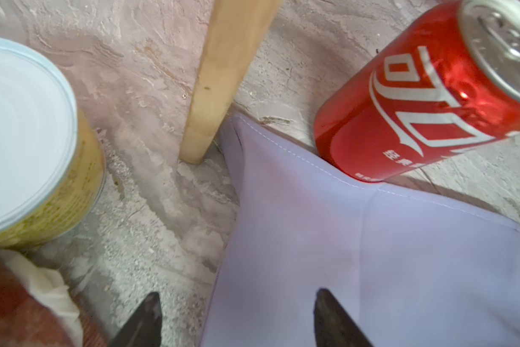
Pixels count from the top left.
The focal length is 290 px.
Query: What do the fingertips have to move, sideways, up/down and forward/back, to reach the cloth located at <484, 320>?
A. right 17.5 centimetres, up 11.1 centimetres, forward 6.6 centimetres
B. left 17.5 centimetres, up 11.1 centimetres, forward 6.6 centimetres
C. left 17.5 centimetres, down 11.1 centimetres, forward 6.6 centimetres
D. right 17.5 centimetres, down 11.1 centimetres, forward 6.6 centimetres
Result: D.
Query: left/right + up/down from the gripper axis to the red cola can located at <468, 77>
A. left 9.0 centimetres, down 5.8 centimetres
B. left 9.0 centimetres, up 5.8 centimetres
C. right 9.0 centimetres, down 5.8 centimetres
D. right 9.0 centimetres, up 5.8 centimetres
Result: D.
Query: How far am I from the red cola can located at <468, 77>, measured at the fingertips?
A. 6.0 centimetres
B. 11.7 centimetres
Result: B.
